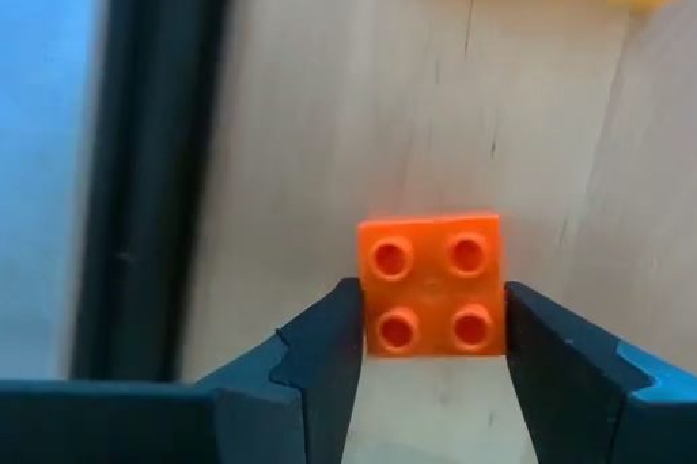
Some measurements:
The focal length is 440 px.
The four-stud red-orange block seen at (431, 258) is at a depth of 0.097 m.
In reality, the four-stud red-orange block seen at (431, 258) is 0.030 m wide.
